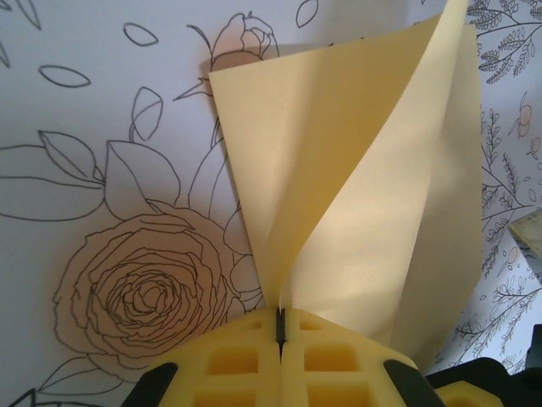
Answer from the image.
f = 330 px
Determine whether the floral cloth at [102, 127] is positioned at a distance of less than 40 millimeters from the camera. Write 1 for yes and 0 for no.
0

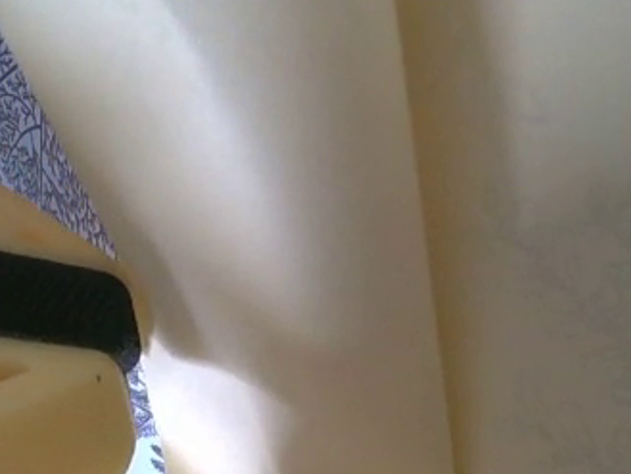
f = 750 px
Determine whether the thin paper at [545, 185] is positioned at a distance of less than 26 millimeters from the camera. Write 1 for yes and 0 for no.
0

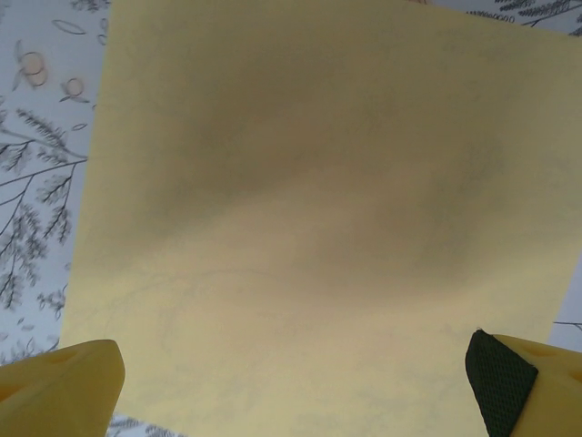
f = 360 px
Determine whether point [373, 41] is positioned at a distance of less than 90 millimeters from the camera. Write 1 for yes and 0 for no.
0

